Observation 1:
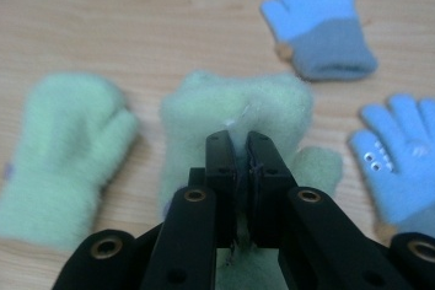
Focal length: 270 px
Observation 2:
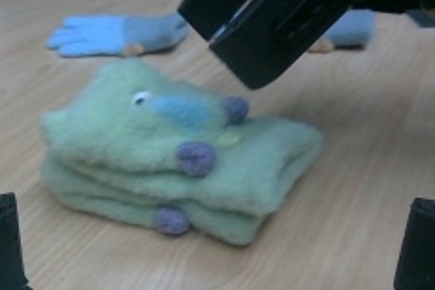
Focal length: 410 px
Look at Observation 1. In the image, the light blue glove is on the right.
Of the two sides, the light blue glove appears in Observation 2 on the left.
